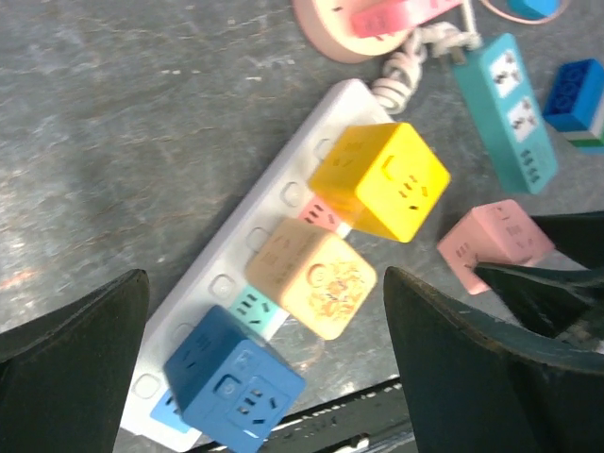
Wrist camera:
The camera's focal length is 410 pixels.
Q1. If a robot misplaced the yellow cube at (381, 176) onto the long white power strip's location, which direction in the image fixes it, right or left? Answer in JSON.
A1. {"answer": "right"}

Q2. When the long white power strip is dragged toward the photo's centre, which side of it leads, left or right? Answer in JSON.
A2. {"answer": "right"}

Q3. Suppose the blue cube at (237, 386) stays put and the yellow cube at (381, 176) gets nudged away from it. Seen from the camera, does the yellow cube at (381, 176) slide right or left? Answer in JSON.
A3. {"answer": "right"}

